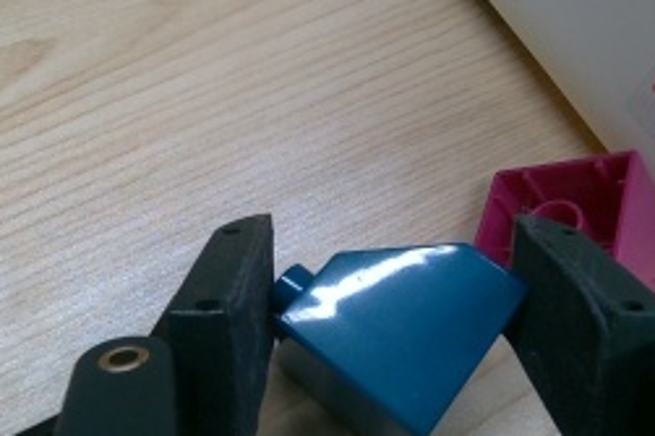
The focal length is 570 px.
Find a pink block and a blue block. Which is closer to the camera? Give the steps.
Pink block: at (591, 194), depth ≈ 11.7 cm
Blue block: at (392, 322), depth ≈ 8.4 cm
Comparison: 8.4 < 11.7
Answer: blue block
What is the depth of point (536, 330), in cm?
8.9
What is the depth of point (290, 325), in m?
0.083
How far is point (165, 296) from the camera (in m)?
0.120
